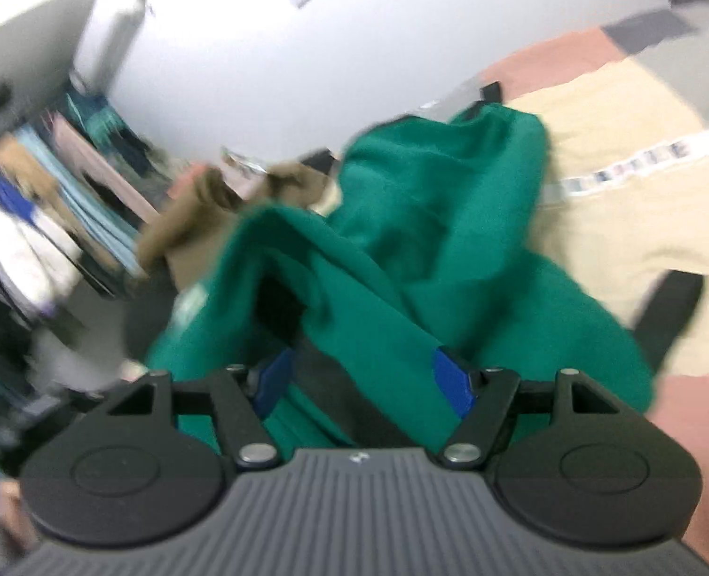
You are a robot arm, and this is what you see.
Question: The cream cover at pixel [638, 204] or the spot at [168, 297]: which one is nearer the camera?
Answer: cream cover at pixel [638, 204]

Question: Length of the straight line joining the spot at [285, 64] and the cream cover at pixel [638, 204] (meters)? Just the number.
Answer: 1.685

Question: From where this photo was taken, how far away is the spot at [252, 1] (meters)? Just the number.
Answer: 1.178

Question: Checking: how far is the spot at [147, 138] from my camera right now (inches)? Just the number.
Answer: 77.1

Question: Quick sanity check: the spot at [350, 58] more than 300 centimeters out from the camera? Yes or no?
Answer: no

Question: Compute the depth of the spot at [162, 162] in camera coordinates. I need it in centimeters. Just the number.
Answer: 187.3

